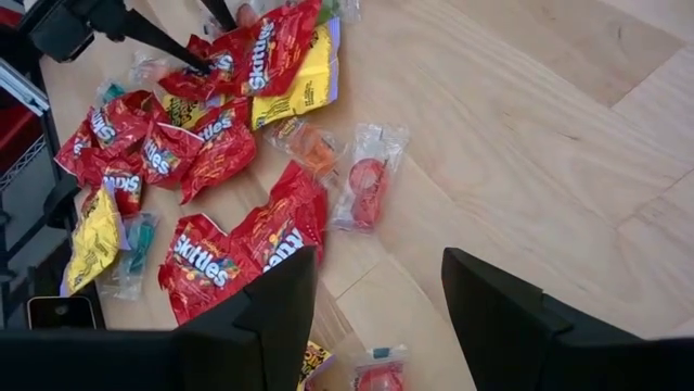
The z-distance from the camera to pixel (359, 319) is 21cm.
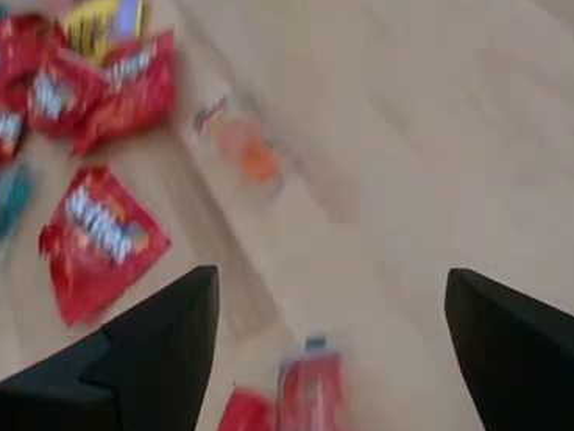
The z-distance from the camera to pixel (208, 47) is 31cm.
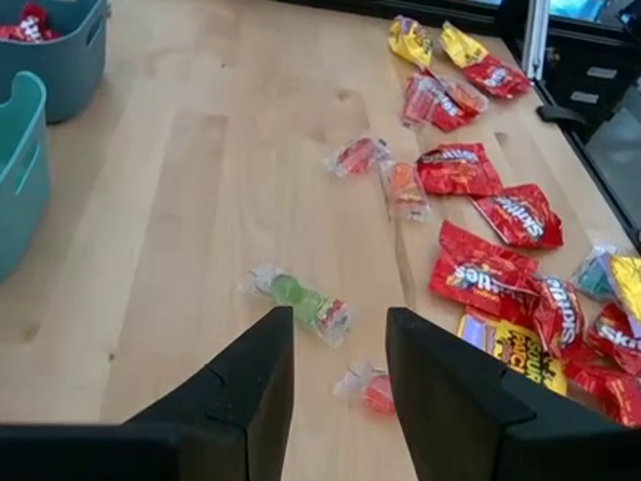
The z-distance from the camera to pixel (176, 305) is 31cm.
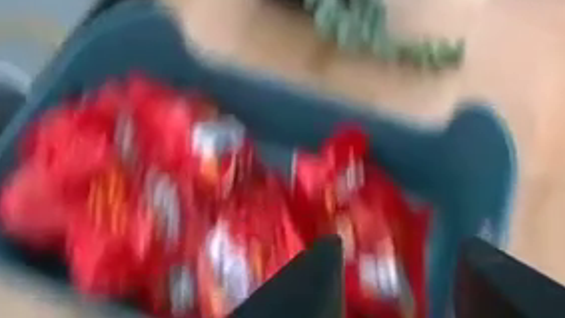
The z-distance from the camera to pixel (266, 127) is 34cm.
